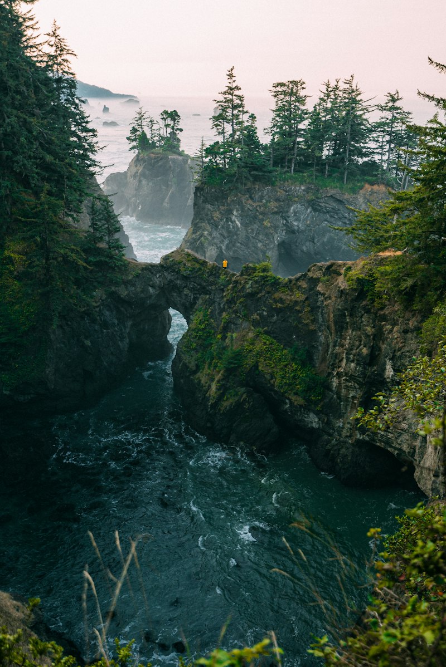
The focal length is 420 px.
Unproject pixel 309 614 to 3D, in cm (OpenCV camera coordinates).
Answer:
(406, 1329, 1977)

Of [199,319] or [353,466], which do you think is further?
[199,319]

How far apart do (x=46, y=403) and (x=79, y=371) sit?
365 cm

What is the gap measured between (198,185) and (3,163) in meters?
33.3

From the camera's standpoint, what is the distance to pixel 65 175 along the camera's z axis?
3491cm

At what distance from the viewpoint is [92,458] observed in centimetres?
3045

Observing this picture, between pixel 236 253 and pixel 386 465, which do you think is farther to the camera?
pixel 236 253

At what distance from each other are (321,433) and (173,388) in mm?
15161

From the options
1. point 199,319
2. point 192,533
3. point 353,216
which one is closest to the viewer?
point 192,533

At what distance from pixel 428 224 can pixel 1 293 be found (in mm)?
29794

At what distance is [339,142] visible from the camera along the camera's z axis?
204 feet

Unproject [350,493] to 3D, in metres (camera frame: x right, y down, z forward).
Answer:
(8.04, 10.11, 26.44)

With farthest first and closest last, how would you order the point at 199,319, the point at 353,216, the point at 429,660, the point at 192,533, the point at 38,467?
the point at 353,216, the point at 199,319, the point at 38,467, the point at 192,533, the point at 429,660

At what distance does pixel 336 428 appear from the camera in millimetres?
27844

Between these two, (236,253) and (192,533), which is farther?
(236,253)

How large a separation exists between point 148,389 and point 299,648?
24386 millimetres

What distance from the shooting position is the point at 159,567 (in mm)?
22438

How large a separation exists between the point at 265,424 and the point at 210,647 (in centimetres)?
1516

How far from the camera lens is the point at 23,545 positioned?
23609mm

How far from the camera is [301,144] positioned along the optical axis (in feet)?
204

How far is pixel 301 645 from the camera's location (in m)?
18.5

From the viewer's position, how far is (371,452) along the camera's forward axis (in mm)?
26453

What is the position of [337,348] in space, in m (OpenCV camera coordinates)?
(7.48, 0.97, 27.48)
